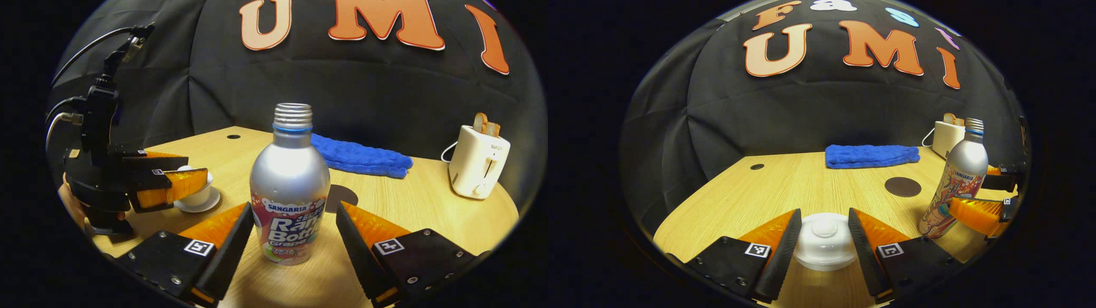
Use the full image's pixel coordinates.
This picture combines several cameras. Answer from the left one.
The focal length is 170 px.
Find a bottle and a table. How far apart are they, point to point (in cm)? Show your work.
Bottle: at (290, 191), depth ≈ 10.4 cm
Table: at (418, 202), depth ≈ 26.5 cm
Offset in the image plane ≈ 30.3 cm
Depth offset = 26.5 − 10.4 = 16.1 cm
Distance = √(offset in the image plane² + depth offset²) = √(30.3² + 16.1²) = 34.3 cm
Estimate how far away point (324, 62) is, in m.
0.50
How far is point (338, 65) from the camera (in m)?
0.48
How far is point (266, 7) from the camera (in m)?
0.52
